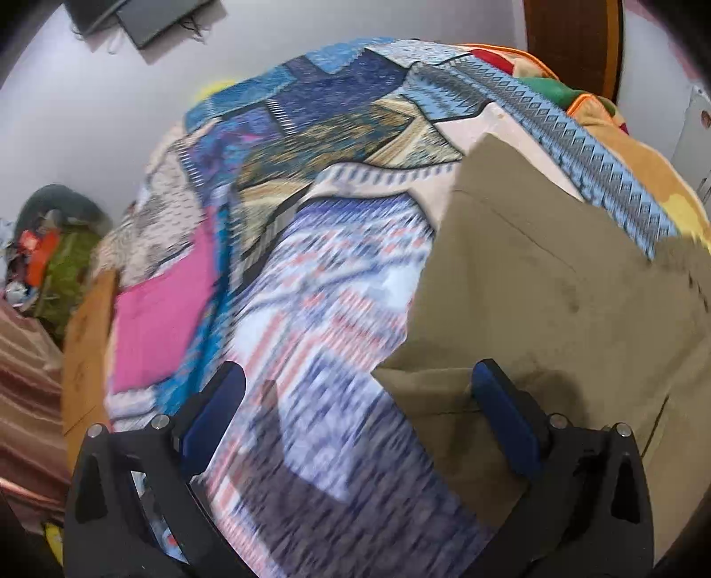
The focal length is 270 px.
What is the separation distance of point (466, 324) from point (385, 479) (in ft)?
0.25

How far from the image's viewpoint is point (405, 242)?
142mm

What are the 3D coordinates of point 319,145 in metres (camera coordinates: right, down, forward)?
(-0.031, -0.118, 0.206)

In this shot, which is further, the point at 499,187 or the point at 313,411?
the point at 499,187

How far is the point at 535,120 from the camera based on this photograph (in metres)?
0.21

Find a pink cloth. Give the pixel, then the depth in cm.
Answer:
(160,311), 27.6 cm

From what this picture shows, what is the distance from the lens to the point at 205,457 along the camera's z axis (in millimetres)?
65

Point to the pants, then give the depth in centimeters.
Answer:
[556, 303], 11.6 centimeters

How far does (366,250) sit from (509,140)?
0.20m

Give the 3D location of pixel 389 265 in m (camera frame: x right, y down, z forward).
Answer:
(0.016, -0.010, 0.136)

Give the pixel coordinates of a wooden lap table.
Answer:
[85,338]

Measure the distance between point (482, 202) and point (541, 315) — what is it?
77mm

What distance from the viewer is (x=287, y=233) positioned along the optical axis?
0.514 ft

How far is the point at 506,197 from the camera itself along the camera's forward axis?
15.0cm

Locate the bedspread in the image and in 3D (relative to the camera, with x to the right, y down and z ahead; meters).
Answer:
(311, 311), at (-0.022, 0.012, 0.131)

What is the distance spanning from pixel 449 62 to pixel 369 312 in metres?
0.39

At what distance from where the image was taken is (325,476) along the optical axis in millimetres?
93

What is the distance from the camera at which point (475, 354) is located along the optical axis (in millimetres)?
112

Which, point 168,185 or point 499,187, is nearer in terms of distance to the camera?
point 499,187

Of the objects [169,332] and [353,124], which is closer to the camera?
[353,124]

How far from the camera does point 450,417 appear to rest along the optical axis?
3.75 inches
